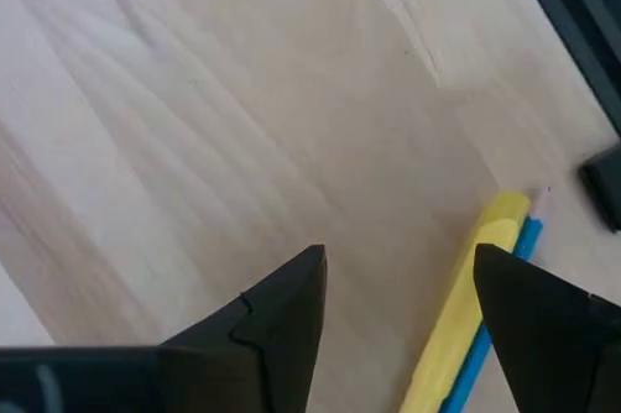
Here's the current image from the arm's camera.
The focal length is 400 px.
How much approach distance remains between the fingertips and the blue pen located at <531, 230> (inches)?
That'd be 0.9 inches.

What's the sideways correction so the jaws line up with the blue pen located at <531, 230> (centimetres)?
4.4 centimetres right to line up with the blue pen located at <531, 230>.

